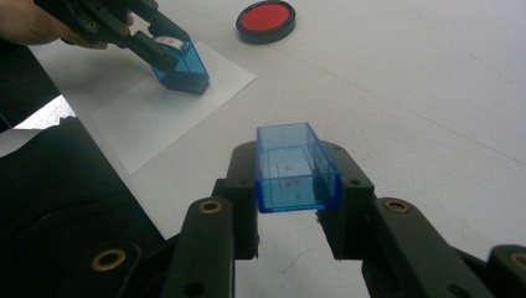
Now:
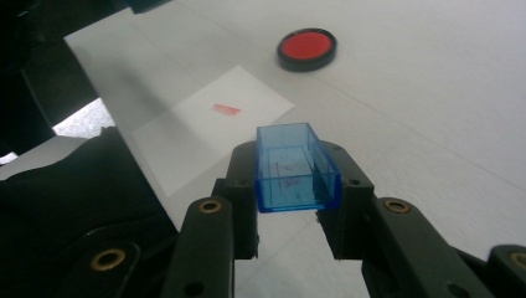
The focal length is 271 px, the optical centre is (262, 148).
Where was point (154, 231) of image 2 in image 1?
[118, 210]
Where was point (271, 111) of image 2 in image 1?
[232, 84]
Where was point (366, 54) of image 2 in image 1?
[324, 23]
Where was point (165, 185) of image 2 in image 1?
[128, 164]
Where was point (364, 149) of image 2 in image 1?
[323, 113]
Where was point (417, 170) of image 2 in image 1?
[373, 128]
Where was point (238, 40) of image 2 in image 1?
[198, 17]
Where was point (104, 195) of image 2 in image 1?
[64, 180]
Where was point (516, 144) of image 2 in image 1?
[461, 97]
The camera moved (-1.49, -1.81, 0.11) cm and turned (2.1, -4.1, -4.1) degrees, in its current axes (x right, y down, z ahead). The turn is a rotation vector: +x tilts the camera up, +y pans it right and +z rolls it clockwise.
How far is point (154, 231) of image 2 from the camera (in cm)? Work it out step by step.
In image 1: (118, 210)
Lens distortion: small
With the camera's turn undone = (118, 210) rotated by (-2.1, 4.1, 4.1) degrees = (137, 209)
Parallax in y = 209 - 231 = -22 px
Pixels from centre = 209 - 148 = 61 px
Depth = (focal length × move down - pixels from centre × move ahead) / parallax = (271 × (-1.81) - 61 × 0.11) / (-22) = (-490.51 - 6.71) / (-22) = -497.22 / (-22) = 22.6 cm
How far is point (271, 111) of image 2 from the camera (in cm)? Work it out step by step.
In image 1: (232, 84)
Lens distortion: small
With the camera's turn undone = (232, 84) rotated by (-2.1, 4.1, 4.1) degrees = (256, 93)
Parallax in y = 93 - 111 = -18 px
Pixels from centre = 93 - 148 = -55 px
Depth = (focal length × move down - pixels from centre × move ahead) / parallax = (271 × (-1.81) - (-55) × 0.11) / (-18) = (-490.51 - (-6.05)) / (-18) = -484.46 / (-18) = 26.9 cm
